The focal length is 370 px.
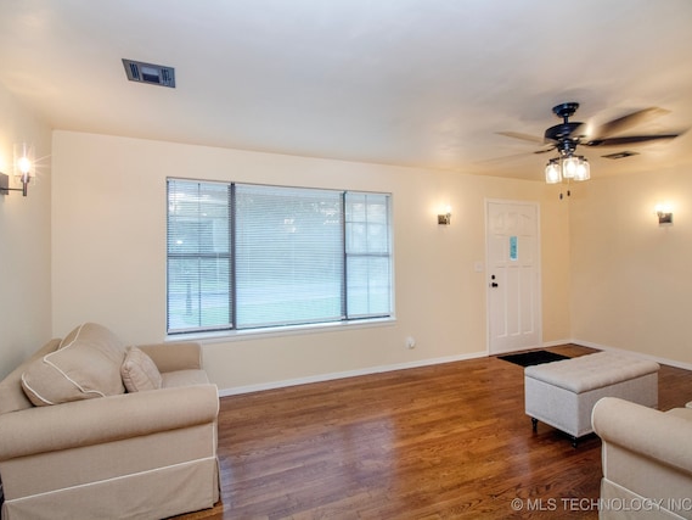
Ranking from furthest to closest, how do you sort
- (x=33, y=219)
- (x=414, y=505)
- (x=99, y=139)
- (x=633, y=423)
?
(x=99, y=139) → (x=33, y=219) → (x=414, y=505) → (x=633, y=423)

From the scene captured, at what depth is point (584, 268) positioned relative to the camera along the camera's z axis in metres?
5.60

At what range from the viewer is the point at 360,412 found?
3371mm

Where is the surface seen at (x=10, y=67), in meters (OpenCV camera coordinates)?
(-1.92, -1.10, 2.10)

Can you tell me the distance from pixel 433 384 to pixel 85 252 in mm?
3652

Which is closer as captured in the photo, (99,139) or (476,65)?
(476,65)

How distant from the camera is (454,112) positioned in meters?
2.83

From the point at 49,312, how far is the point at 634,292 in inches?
262

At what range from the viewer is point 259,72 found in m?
2.18

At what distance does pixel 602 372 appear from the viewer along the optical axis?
287cm

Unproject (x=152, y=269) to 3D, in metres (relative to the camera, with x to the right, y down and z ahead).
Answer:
(-1.81, 0.09, 3.45)

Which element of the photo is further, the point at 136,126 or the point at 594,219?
the point at 594,219

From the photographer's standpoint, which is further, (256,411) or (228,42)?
(256,411)

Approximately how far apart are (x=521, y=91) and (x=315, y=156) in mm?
2179

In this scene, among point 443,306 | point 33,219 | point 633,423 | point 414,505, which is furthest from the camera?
point 443,306

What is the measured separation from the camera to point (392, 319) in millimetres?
4529

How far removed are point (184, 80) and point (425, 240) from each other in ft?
10.8

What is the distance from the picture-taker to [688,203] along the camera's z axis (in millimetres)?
4448

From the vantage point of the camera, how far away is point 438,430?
3017mm

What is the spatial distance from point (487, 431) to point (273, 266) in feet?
8.38

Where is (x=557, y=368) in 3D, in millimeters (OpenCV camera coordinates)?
(1710, 874, 2997)

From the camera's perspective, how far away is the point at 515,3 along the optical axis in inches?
63.1

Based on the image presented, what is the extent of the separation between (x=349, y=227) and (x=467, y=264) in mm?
1792
